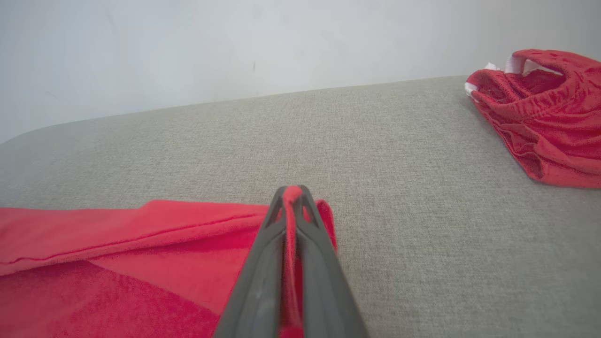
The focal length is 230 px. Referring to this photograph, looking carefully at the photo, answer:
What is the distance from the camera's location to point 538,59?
6.95 inches

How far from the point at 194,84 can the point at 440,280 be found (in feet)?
1.904

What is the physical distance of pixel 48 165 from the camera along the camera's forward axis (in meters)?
0.272

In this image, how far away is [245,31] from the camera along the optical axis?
433mm

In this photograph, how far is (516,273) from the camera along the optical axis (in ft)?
0.386

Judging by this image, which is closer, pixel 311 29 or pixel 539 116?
pixel 539 116

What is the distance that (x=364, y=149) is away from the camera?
0.203 meters

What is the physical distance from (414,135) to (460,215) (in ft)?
0.299

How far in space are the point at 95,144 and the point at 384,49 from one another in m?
0.492

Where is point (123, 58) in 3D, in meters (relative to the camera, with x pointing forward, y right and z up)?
(0.491, -0.396, 0.285)

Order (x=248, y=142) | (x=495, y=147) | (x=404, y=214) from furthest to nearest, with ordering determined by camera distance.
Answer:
(x=248, y=142) → (x=495, y=147) → (x=404, y=214)

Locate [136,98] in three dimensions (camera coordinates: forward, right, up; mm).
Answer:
(556, -410, 220)

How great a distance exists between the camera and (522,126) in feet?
0.536

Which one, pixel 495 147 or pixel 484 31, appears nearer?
pixel 495 147

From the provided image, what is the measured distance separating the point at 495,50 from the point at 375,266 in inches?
19.94

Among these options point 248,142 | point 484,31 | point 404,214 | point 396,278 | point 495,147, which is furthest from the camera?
point 484,31

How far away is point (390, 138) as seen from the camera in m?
0.210

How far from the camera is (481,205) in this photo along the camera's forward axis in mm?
148

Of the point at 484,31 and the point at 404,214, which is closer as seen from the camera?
the point at 404,214

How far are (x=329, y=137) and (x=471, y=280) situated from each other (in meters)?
0.157

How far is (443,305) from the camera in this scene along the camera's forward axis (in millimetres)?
113

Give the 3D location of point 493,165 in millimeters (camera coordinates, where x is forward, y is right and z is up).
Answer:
(171, 146, 17)

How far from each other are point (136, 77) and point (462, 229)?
675 mm
